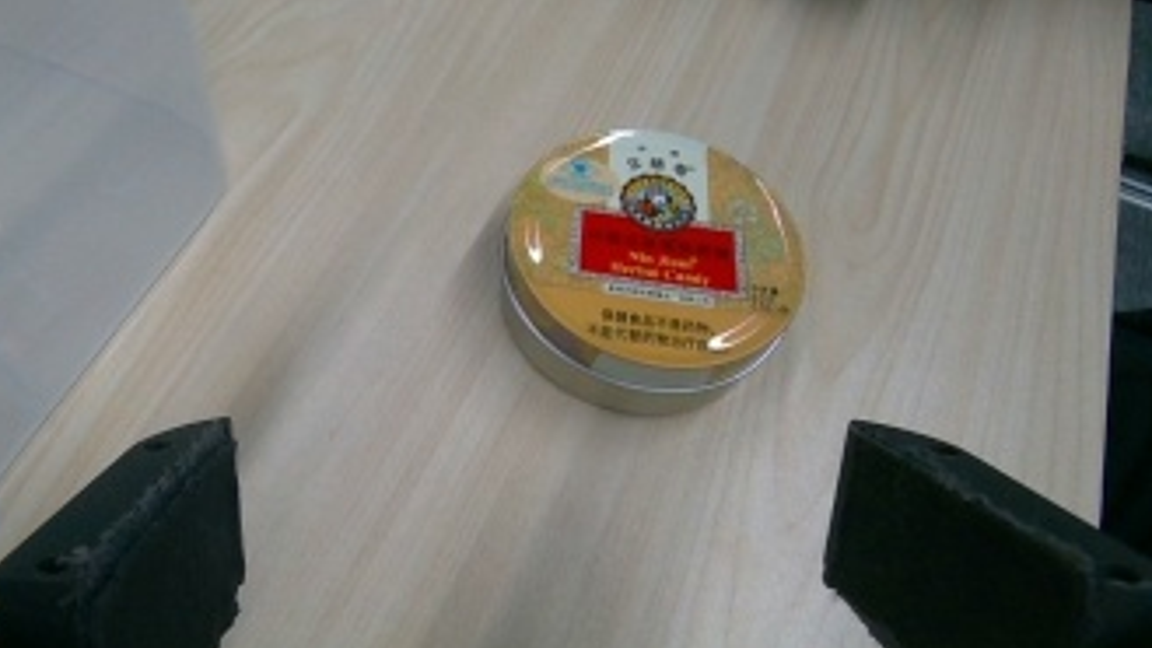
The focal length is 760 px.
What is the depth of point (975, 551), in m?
0.074
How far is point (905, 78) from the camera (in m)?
0.243
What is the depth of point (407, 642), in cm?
15.5
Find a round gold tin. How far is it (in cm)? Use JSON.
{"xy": [653, 267], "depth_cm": 17.3}
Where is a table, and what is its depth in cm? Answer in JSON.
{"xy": [428, 572], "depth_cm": 16.2}
